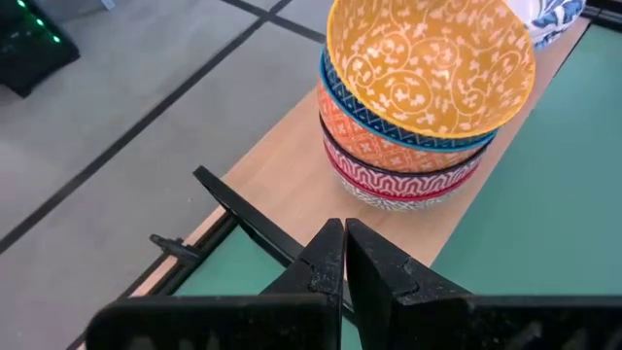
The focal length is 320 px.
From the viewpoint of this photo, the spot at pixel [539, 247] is 15.0 inches away.
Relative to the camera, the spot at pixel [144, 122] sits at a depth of 63.9 inches.
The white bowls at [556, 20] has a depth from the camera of 11.2 inches.
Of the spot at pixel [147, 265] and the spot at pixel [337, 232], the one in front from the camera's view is the spot at pixel [337, 232].
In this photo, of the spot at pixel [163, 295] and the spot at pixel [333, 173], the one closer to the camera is the spot at pixel [333, 173].
